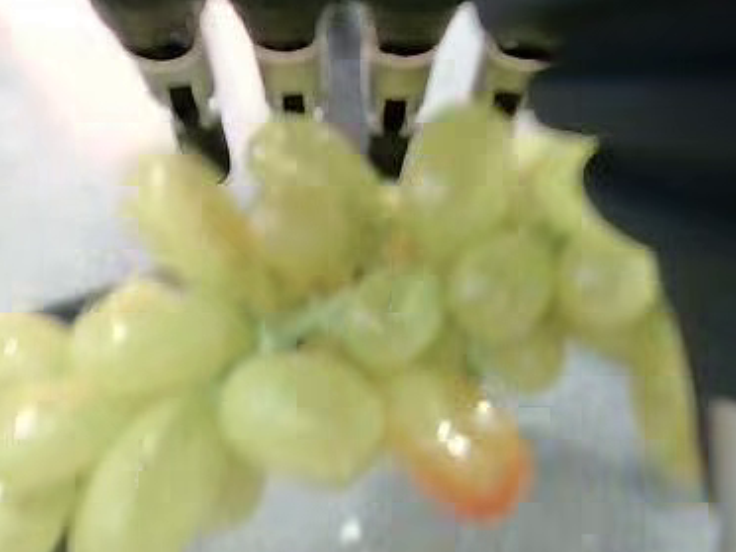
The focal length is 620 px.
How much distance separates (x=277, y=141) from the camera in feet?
0.35

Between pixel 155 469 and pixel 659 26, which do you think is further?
pixel 155 469

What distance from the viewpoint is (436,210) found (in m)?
0.10

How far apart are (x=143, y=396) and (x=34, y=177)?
0.614 ft

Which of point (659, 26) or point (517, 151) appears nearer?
point (659, 26)

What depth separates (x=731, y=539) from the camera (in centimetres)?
6.5

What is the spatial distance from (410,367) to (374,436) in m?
0.01

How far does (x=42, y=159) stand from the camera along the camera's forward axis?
0.824ft

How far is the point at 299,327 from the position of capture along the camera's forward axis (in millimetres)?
101

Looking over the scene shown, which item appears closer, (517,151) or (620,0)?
(620,0)

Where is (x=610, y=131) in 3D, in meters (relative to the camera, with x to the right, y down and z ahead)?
(0.020, -0.012, 0.052)

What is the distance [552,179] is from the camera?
99mm

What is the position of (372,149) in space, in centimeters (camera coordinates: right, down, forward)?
(0.1, -2.7, 13.2)

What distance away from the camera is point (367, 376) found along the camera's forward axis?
10.0 centimetres

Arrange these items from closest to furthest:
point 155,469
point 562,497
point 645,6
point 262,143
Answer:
point 645,6
point 155,469
point 262,143
point 562,497

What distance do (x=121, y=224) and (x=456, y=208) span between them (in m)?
0.15

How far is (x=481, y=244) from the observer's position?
3.71 inches

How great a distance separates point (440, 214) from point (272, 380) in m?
0.04

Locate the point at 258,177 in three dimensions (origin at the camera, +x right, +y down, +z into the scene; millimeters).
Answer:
(-19, -17, 105)

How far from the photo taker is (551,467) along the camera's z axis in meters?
0.52

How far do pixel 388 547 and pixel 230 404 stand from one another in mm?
454

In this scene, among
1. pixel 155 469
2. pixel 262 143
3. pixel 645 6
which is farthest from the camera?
pixel 262 143
